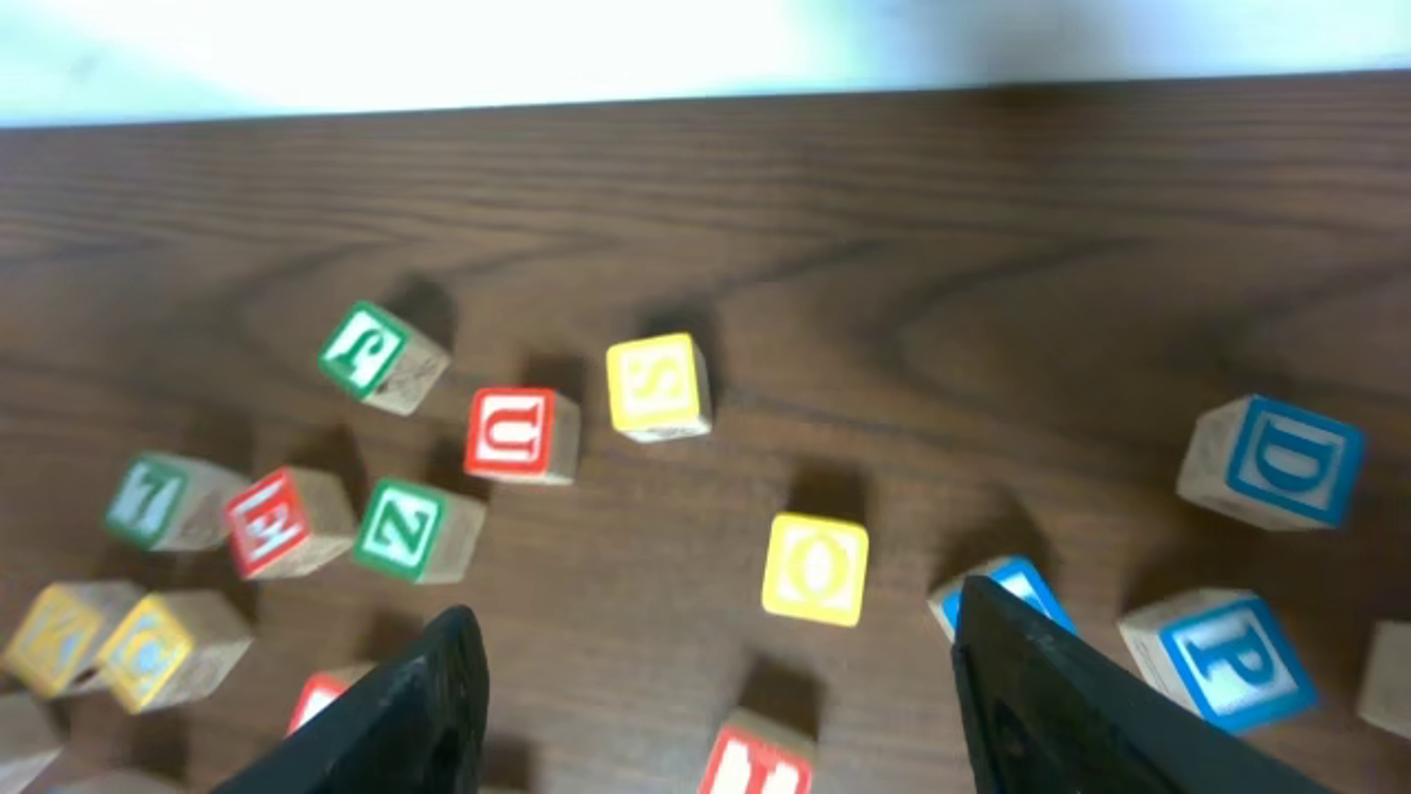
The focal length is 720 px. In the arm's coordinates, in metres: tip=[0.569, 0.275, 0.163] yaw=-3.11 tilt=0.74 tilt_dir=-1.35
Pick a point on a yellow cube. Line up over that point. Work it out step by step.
Yellow cube: pixel (816, 570)
Where the gripper would land: (780, 627)
Offset right in the image: about 0.015 m
Offset up in the image: about 0.018 m
Image right, in the arm's axes = (cos(yaw), sin(yaw)) = (cos(-3.11), sin(-3.11)) = (-1.000, -0.032)
Image up, in the arm's axes = (-sin(yaw), cos(yaw)) = (0.032, -1.000)
Move = offset right * image right + offset up * image up = 0.015 * (-1.000, -0.032) + 0.018 * (0.032, -1.000) = (-0.014, -0.018) m
Goal = tip + move = (0.569, 0.275) + (-0.014, -0.018) = (0.555, 0.257) m
Distance to move = sqrt((-0.014)^2 + (-0.018)^2) = 0.023 m
Lined up before the move (within 0.02 m)? 0.023 >= 0.02, so no
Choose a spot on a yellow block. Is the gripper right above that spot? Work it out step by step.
Yellow block: pixel (144, 651)
Where the gripper would land: (780, 627)
Offset right in the image: about -0.224 m
Offset up in the image: about -0.010 m
Image right, in the arm's axes = (cos(yaw), sin(yaw)) = (cos(-3.11), sin(-3.11)) = (-1.000, -0.032)
Image up, in the arm's axes = (-sin(yaw), cos(yaw)) = (0.032, -1.000)
Move = offset right * image right + offset up * image up = -0.224 * (-1.000, -0.032) + (-0.010) * (0.032, -1.000) = (0.224, 0.017) m
Goal = tip + move = (0.569, 0.275) + (0.224, 0.017) = (0.793, 0.292) m
Distance to move = sqrt(0.224^2 + 0.017^2) = 0.225 m
Lined up (within 0.02 m)? 0.225 >= 0.02, so no
